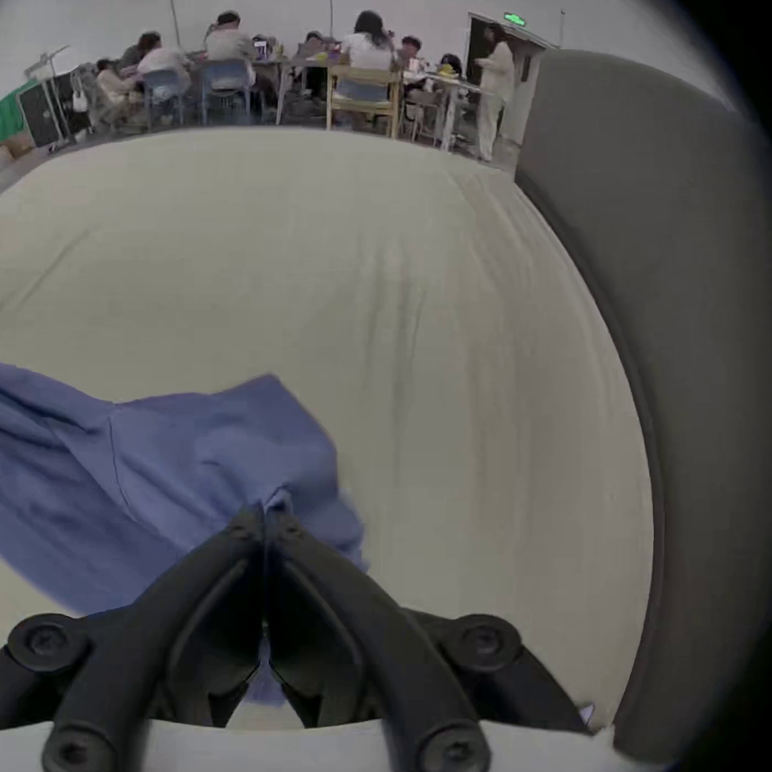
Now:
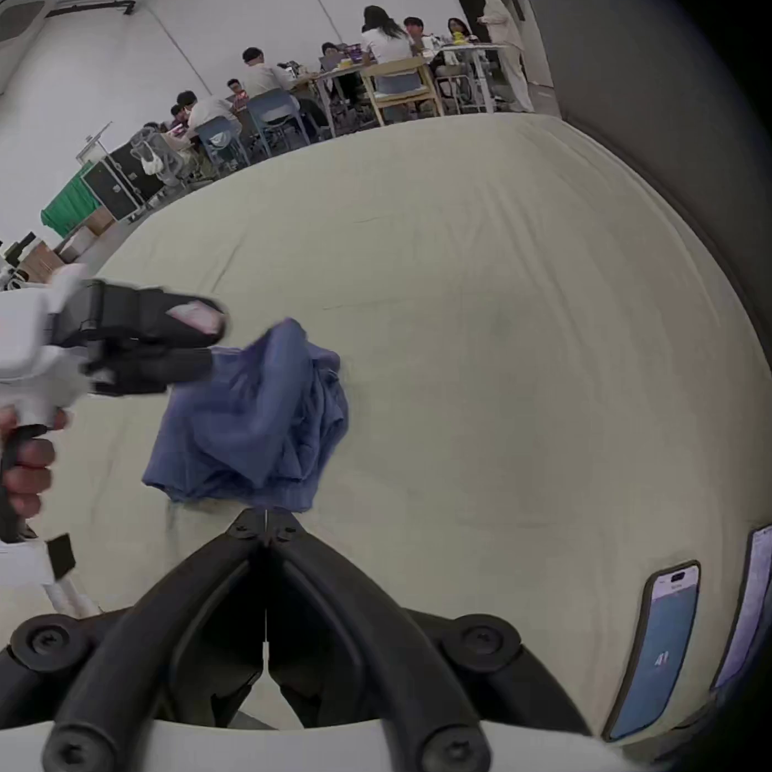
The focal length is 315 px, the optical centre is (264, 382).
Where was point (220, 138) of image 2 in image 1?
[163, 91]
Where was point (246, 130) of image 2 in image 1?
[193, 90]
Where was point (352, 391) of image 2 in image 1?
hidden
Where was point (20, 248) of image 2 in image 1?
out of view
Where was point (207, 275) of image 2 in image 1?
[41, 264]
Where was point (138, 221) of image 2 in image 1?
[56, 153]
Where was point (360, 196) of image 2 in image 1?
[229, 206]
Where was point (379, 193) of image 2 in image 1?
[250, 209]
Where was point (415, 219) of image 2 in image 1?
[268, 255]
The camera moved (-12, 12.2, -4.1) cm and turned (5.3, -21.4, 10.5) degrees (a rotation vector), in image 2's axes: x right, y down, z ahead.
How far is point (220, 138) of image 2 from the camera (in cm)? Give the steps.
Same point in image 1: (163, 91)
Lens distortion: too large to triangulate
Estimated depth ≈ 277.3 cm
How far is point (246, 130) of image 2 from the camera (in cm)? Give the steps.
Same point in image 1: (193, 90)
Lens distortion: too large to triangulate
Estimated depth ≈ 292.9 cm
